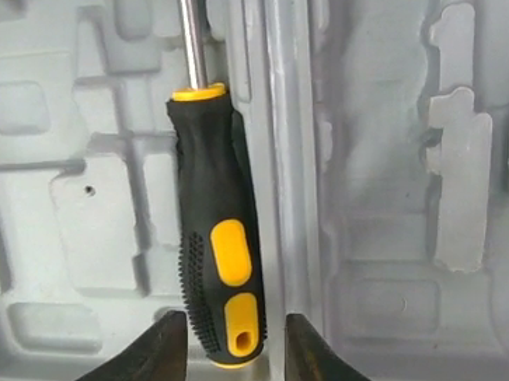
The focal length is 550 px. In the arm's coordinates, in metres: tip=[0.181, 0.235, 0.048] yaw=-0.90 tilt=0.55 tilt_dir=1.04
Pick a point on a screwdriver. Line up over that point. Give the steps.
Screwdriver: at (220, 266)
Going straight down, the gripper lands at: (240, 315)
Error right in the picture ≈ -0.005 m
Error up in the picture ≈ 0.014 m
Picture right, in the arm's axes = (cos(yaw), sin(yaw)) = (cos(-0.90), sin(-0.90)) = (0.622, -0.783)
Picture up, in the arm's axes = (-sin(yaw), cos(yaw)) = (0.783, 0.622)
Move = error right × picture right + error up × picture up = -0.005 × (0.622, -0.783) + 0.014 × (0.783, 0.622) = (0.008, 0.013) m
Goal = tip + move = (0.181, 0.235) + (0.008, 0.013) = (0.189, 0.248) m
Distance to move = √(0.008² + 0.013²) = 0.015 m
Already lined up (within 0.02 m)? 0.015 < 0.02, so yes
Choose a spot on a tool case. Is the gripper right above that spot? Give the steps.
Tool case: at (473, 101)
Going straight down, the gripper lands at: (240, 315)
Error right in the picture ≈ 0.056 m
Error up in the picture ≈ 0.060 m
Picture right, in the arm's axes = (cos(yaw), sin(yaw)) = (cos(-0.90), sin(-0.90)) = (0.622, -0.783)
Picture up, in the arm's axes = (-sin(yaw), cos(yaw)) = (0.783, 0.622)
Move = error right × picture right + error up × picture up = 0.056 × (0.622, -0.783) + 0.060 × (0.783, 0.622) = (0.082, -0.007) m
Goal = tip + move = (0.181, 0.235) + (0.082, -0.007) = (0.263, 0.228) m
Distance to move = √(0.082² + (-0.007)²) = 0.082 m
Lined up (within 0.02 m)? 0.082 ≥ 0.02, so no
